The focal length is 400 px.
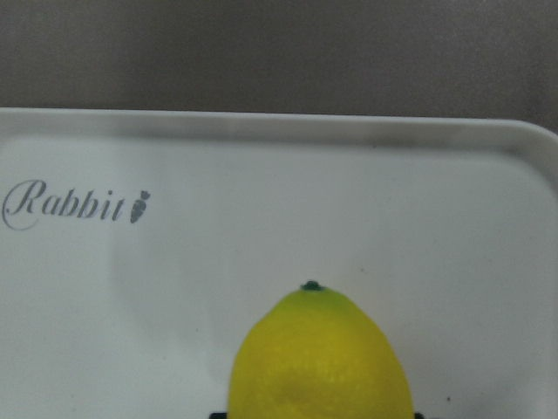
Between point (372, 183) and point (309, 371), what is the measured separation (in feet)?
0.29

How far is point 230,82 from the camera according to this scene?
197 millimetres

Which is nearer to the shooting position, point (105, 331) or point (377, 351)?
point (377, 351)

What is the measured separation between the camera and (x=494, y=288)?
6.53 inches

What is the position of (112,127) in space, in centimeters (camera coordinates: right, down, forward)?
(-8.5, -4.1, 20.4)

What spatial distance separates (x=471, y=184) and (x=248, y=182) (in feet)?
0.32

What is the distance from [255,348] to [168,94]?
0.13 meters

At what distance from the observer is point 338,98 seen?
185 mm

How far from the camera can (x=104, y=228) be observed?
0.20 metres

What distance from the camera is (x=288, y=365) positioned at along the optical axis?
12.6 cm

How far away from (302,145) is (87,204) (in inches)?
4.51

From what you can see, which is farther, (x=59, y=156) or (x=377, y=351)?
(x=59, y=156)

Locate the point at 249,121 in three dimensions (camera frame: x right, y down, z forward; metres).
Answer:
(-0.014, -0.041, 0.190)

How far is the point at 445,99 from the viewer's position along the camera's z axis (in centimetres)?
17.5

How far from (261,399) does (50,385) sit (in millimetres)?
141

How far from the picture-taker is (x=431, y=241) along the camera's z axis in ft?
0.56

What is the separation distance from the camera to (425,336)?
6.70 inches

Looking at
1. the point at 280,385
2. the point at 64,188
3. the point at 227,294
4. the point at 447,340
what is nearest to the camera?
the point at 280,385

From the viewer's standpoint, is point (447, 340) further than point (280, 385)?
Yes

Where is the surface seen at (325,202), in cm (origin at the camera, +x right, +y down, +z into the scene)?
(2.1, -0.2, 18.3)

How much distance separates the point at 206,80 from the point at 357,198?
9.4cm

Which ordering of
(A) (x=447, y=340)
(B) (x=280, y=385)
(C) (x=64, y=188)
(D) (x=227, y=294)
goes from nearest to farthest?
(B) (x=280, y=385) → (A) (x=447, y=340) → (D) (x=227, y=294) → (C) (x=64, y=188)

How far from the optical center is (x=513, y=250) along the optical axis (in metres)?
0.17
